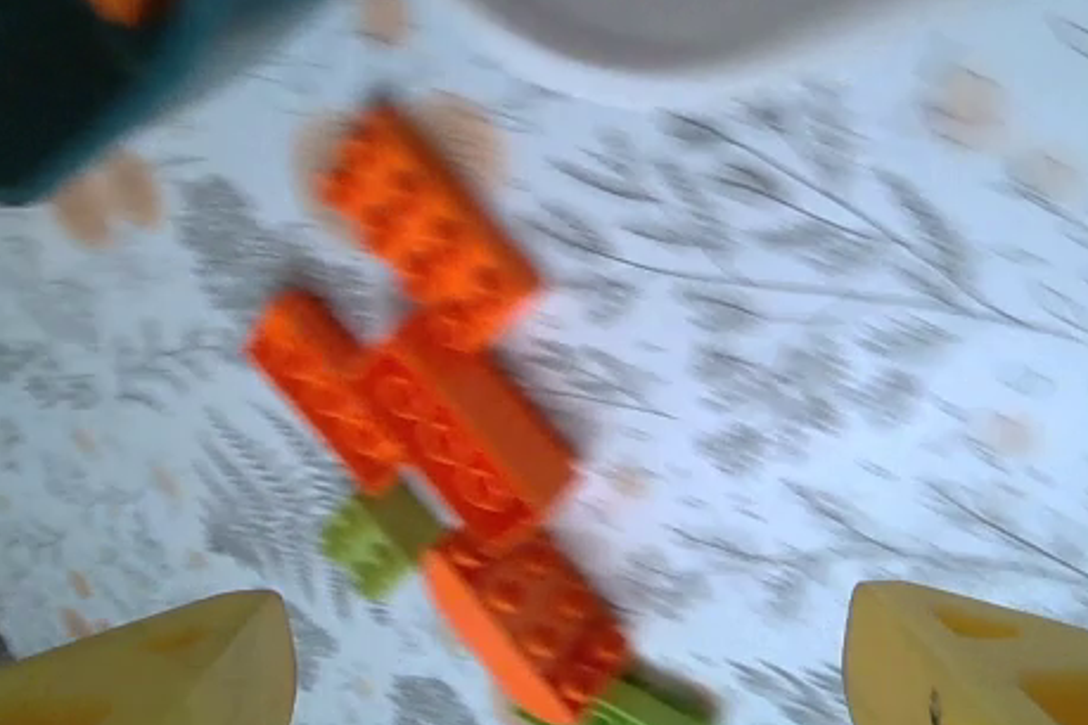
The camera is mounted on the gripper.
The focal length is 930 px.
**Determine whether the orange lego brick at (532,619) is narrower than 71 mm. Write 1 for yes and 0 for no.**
1

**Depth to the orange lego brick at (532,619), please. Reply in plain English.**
The orange lego brick at (532,619) lies at roughly 25.8 cm from the camera.

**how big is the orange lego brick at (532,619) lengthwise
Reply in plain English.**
A ruler laid along the orange lego brick at (532,619) would read about 5.9 cm.

